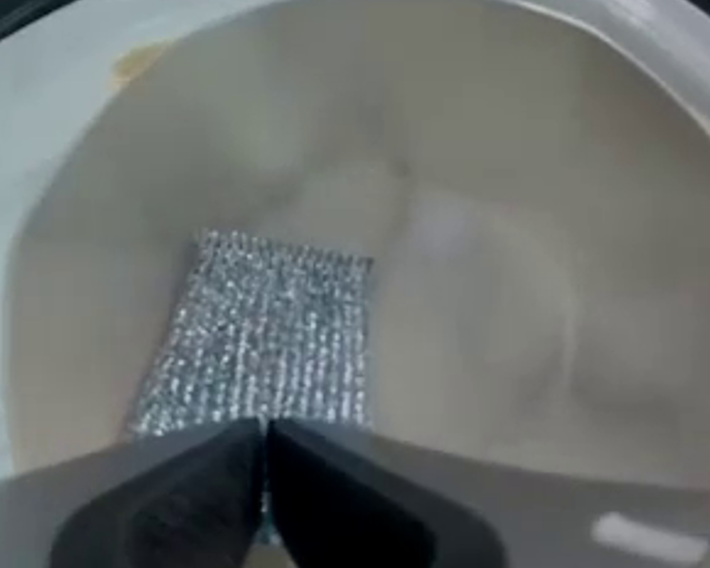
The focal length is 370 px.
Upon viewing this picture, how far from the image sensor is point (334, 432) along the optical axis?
10.3cm

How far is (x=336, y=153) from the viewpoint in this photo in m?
0.22

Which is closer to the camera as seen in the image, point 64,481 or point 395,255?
point 64,481

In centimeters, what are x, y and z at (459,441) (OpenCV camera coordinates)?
(5.6, 8.2, 19.4)

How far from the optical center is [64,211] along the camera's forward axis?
0.11 m

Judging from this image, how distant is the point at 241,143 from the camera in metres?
0.18

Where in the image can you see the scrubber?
(263,329)

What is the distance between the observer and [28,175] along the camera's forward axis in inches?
5.40

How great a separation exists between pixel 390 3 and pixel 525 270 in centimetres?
16.8

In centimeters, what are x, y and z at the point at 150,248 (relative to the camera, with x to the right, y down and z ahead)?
(-9.1, -1.5, 14.7)

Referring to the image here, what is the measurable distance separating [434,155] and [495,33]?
78 millimetres

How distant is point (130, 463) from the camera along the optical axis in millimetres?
70

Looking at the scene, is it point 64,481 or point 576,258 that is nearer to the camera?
point 64,481

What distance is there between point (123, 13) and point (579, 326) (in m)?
0.34

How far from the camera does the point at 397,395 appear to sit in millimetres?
192

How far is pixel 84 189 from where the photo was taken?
0.12m

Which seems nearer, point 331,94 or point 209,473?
point 209,473

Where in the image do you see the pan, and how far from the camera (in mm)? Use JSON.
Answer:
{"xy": [579, 260], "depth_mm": 216}

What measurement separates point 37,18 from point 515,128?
42.9cm
